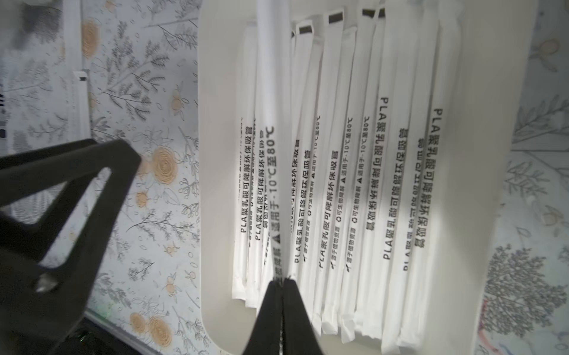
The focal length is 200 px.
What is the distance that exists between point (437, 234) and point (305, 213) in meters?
0.094

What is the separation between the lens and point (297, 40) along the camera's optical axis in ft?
0.508

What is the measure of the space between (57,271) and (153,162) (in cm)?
16.2

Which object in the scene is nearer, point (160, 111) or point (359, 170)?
point (359, 170)

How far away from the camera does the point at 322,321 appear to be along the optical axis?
0.170 metres

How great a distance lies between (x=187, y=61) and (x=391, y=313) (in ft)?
0.911

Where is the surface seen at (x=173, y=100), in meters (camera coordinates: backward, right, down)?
(-0.212, -0.114, -0.076)

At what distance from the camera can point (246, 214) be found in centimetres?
18.3

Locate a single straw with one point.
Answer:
[271, 92]

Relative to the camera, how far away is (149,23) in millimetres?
211

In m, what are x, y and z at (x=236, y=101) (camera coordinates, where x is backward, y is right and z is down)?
(-0.179, -0.040, -0.064)

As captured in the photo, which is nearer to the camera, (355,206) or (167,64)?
(355,206)

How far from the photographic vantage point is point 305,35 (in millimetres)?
153

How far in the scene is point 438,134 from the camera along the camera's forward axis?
134mm

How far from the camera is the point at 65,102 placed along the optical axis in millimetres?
271

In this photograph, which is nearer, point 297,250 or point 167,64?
point 297,250

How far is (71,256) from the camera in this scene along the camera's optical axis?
91 millimetres

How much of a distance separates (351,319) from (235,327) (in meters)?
0.104
